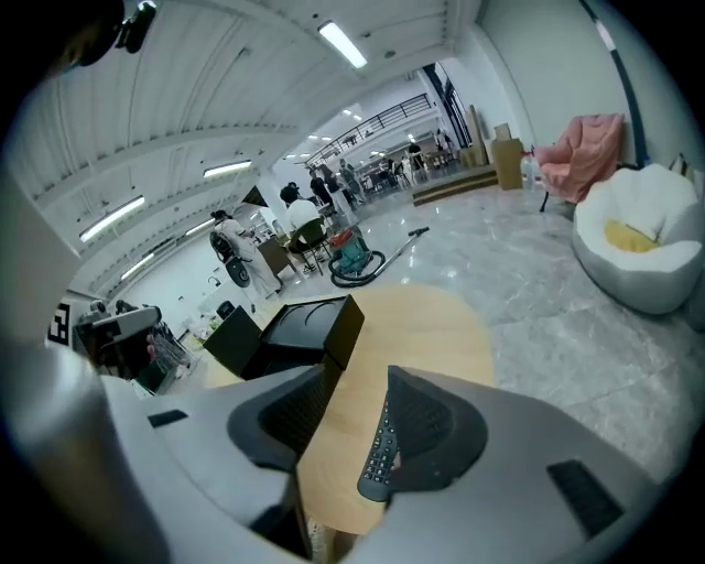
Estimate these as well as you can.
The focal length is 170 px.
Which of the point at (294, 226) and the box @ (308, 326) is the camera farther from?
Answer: The point at (294, 226)
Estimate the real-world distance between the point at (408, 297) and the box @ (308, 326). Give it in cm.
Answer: Around 24.1 centimetres
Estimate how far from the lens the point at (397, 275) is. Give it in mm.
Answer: Around 1360 millimetres
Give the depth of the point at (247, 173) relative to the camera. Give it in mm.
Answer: Around 3737 millimetres
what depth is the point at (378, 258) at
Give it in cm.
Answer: Around 179.4 centimetres
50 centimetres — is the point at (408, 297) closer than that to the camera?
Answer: Yep
